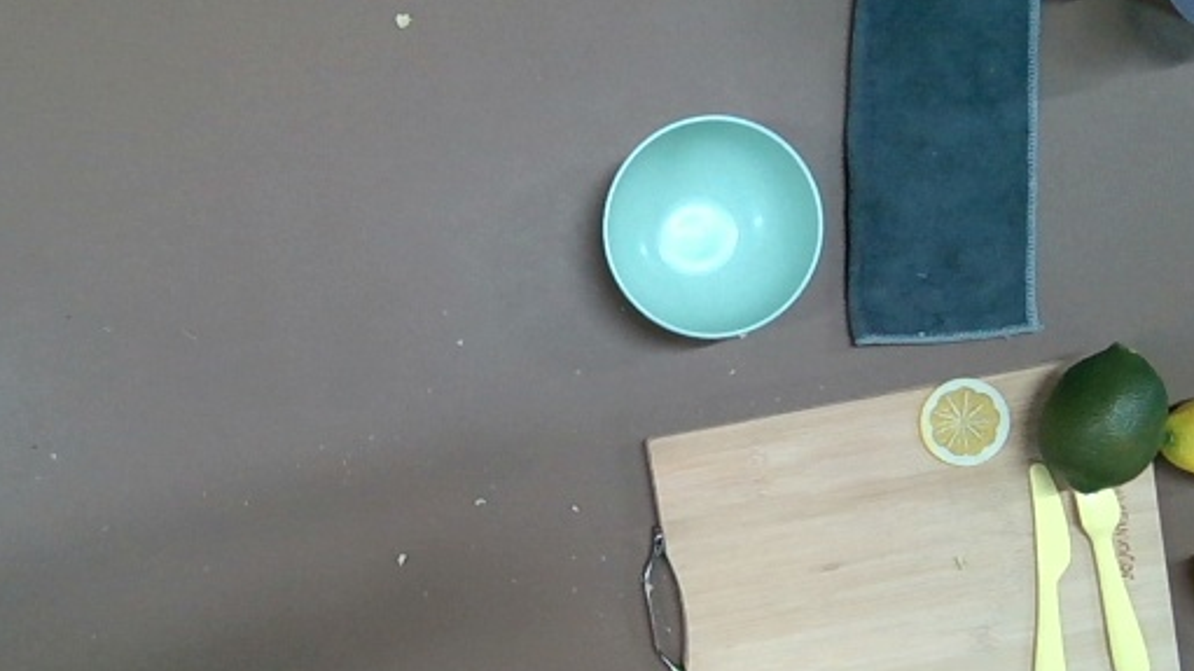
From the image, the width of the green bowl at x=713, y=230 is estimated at 13 centimetres.
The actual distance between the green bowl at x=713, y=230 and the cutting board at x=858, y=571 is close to 25 centimetres.
